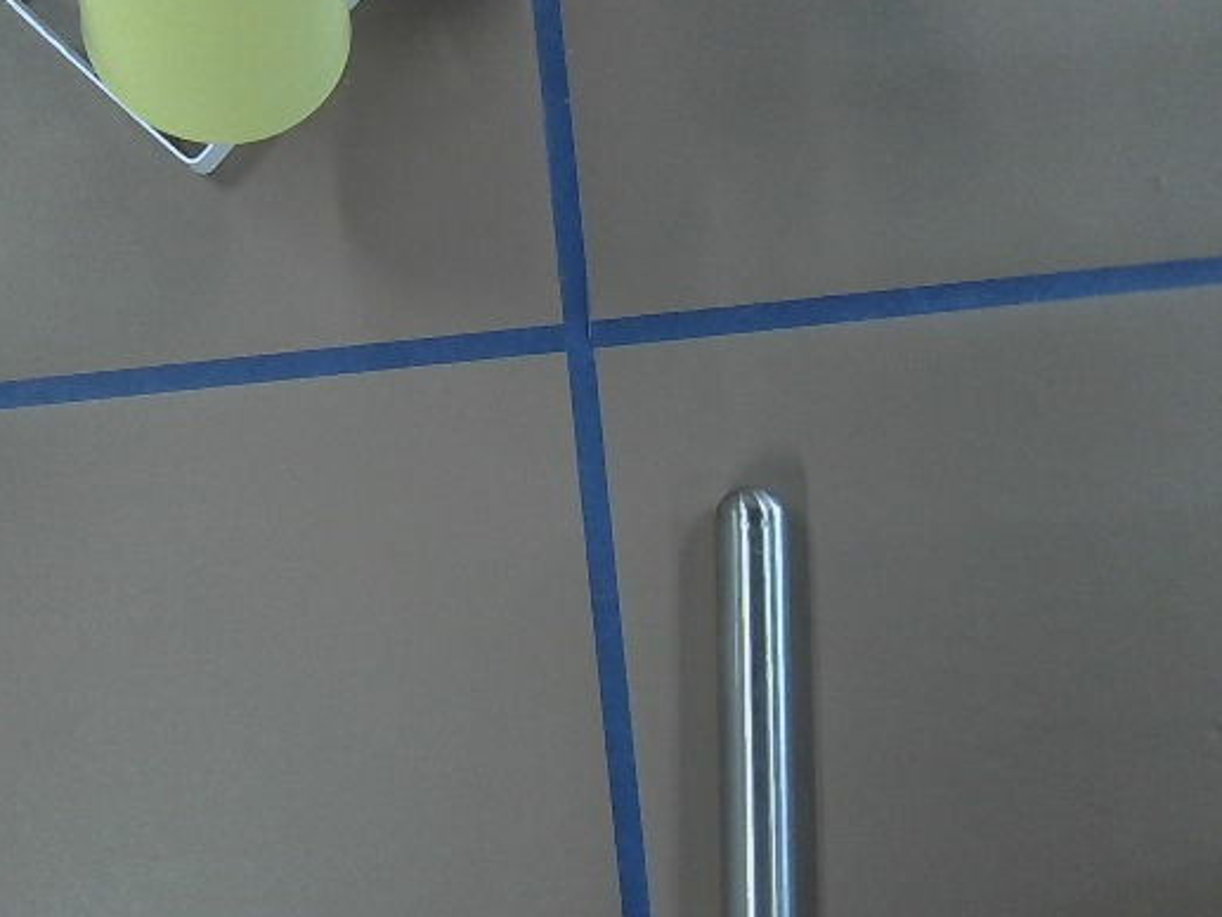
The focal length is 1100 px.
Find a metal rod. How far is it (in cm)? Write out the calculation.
Position in the image: (750, 518)
Opposite edges: (722, 759), (791, 759)
Size in pixels = 791 - 722 = 69 px
Actual size ≈ 2.3 cm
Distance from the camera = focal length * actual size / size in pixels = 1100 * 2.3 / 69 = 36.7 cm
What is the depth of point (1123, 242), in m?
0.382
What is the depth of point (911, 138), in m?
0.386
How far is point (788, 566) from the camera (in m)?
0.375
